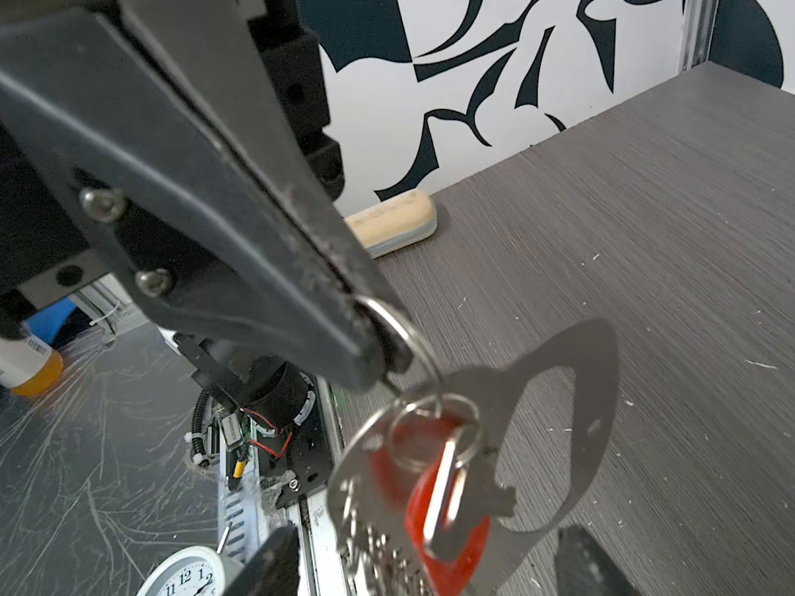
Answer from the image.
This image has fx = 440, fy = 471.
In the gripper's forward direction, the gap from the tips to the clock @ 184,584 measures 15.6 cm.
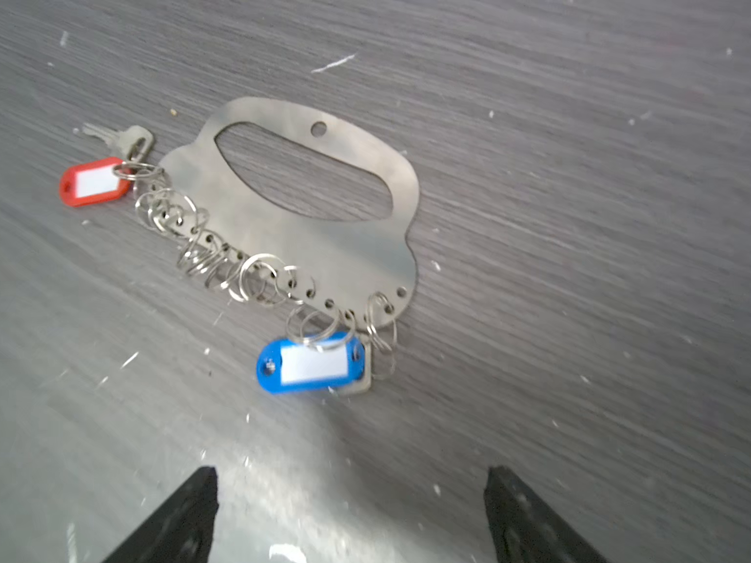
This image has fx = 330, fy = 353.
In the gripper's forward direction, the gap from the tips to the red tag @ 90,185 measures 12.9 cm.
